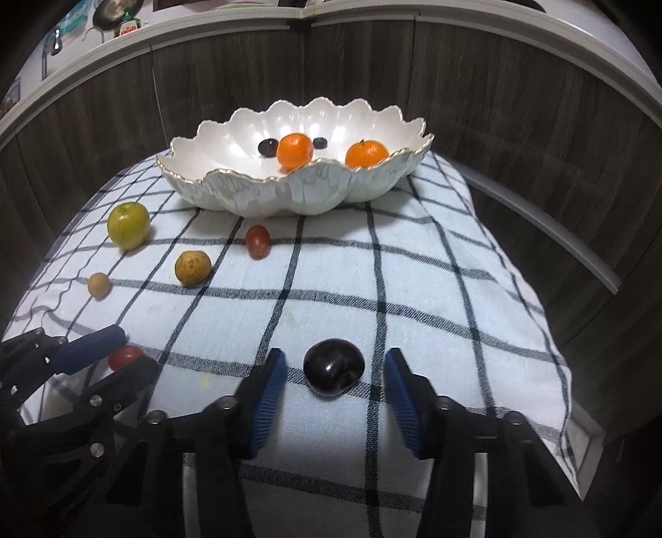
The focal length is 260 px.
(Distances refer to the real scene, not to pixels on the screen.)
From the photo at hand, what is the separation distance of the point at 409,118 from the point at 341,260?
48.4 centimetres

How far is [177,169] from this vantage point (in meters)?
0.204

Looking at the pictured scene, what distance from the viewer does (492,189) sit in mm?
417

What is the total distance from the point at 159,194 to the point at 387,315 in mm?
319

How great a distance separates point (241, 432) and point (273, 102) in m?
0.811

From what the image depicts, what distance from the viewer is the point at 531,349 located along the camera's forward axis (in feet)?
0.392

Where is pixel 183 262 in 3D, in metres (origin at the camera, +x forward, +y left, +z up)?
(0.151, 0.102, 0.015)

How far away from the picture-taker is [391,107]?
26.5 cm

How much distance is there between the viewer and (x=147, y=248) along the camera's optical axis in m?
0.193

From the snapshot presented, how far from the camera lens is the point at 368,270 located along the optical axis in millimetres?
171

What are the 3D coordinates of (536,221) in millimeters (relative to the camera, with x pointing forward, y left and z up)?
(369, -394, 124)

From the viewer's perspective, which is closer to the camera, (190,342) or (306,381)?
(306,381)

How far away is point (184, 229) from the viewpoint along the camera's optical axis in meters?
0.212

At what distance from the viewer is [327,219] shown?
213 mm

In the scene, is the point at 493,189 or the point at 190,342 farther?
the point at 493,189

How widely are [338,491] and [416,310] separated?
11.0 cm

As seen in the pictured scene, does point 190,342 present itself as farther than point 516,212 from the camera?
No

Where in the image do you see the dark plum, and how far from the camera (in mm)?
(333, 367), 107 mm
